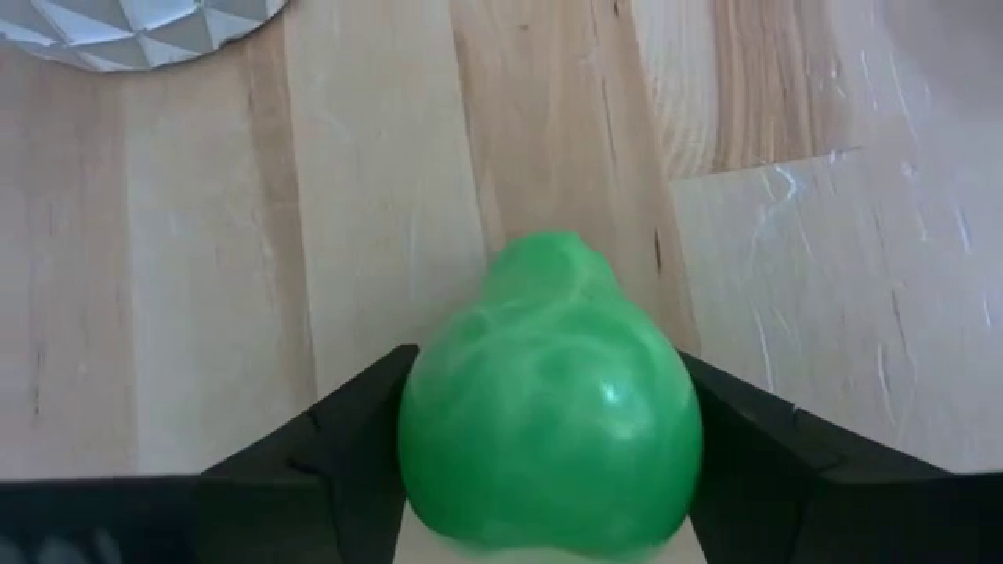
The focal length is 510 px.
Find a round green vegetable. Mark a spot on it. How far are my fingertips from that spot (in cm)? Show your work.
Where the fingertips would meet: pixel (548, 368), depth ≈ 10.9 cm
Round green vegetable: pixel (552, 441), depth ≈ 6.5 cm
Ahead = object depth - fingertip depth = 6.5 - 10.9 = -4.4 cm
Right of the fingertips ≈ -0.4 cm
Down from the fingertips ≈ 0.2 cm
Straight-line distance = √(ahead² + right² + down²) = √((-4.4)² + (-0.4)² + 0.2²) = 4.4 cm
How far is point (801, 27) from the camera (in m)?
0.109
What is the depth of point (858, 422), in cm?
9.9
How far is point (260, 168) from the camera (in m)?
0.121
